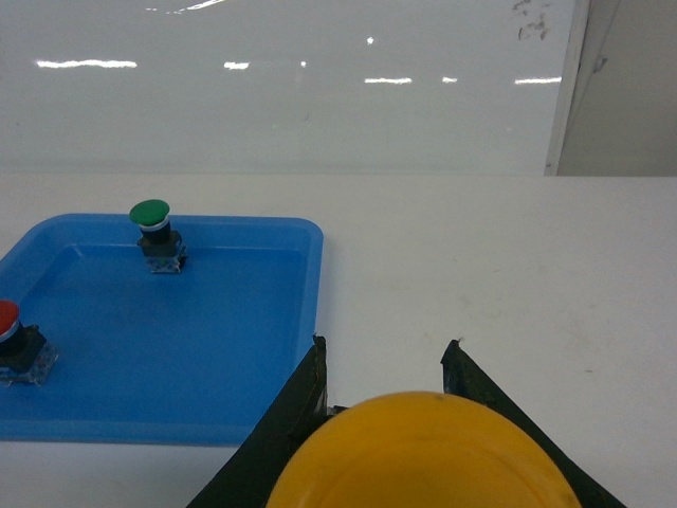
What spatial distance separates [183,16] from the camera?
54.1cm

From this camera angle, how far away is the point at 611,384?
14.53 inches

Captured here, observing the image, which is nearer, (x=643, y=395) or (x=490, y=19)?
(x=643, y=395)

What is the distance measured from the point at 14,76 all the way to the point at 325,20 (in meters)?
0.434

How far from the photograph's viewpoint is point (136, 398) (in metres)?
0.347

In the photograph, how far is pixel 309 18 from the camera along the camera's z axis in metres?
0.545

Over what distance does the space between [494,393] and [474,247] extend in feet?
1.452

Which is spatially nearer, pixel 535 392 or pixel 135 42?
pixel 535 392

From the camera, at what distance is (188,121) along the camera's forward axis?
1.983ft

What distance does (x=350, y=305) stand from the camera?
1.409 feet

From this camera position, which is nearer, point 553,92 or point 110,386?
point 110,386

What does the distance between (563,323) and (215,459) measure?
341 mm

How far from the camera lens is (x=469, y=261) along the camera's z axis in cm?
48.4

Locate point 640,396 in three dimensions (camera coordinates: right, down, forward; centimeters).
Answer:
(25.1, 11.2, 36.0)

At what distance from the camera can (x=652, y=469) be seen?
0.317m

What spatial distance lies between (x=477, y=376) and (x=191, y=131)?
622 millimetres

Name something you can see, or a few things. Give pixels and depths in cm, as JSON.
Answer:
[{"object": "yellow button", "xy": [423, 456], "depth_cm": 6.4}]

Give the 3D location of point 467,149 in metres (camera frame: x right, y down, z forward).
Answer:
(0.178, -0.171, 0.628)
